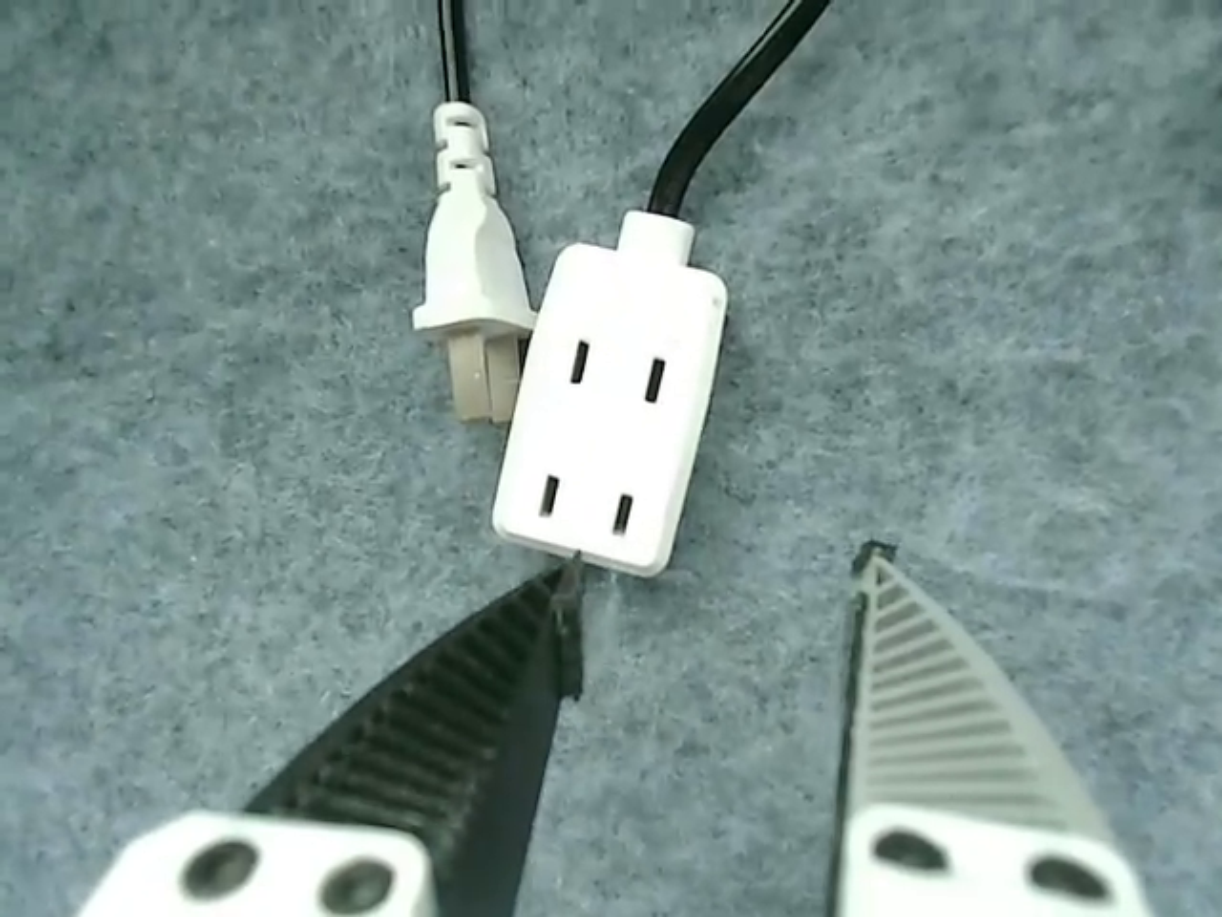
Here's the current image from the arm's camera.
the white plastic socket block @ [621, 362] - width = 2.9 cm
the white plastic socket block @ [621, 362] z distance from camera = 13.2 cm
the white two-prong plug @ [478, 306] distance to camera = 13.3 cm
